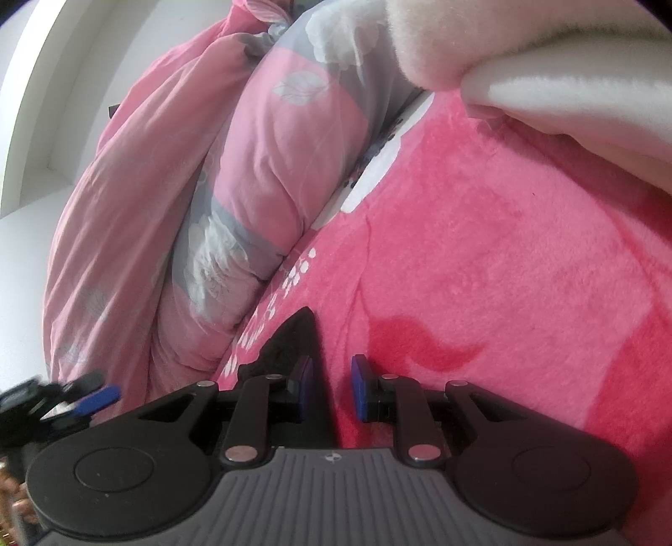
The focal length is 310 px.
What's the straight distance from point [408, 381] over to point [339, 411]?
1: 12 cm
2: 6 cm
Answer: 2
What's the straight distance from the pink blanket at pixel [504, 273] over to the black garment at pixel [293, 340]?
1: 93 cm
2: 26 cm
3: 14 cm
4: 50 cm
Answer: 3
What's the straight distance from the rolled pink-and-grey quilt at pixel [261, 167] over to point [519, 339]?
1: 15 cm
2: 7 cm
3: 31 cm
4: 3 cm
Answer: 3
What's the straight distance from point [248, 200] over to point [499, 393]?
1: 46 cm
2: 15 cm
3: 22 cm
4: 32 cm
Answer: 4
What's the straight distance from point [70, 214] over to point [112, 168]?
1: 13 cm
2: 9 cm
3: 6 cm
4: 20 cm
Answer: 2
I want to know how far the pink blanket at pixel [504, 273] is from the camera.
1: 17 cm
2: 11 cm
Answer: 2
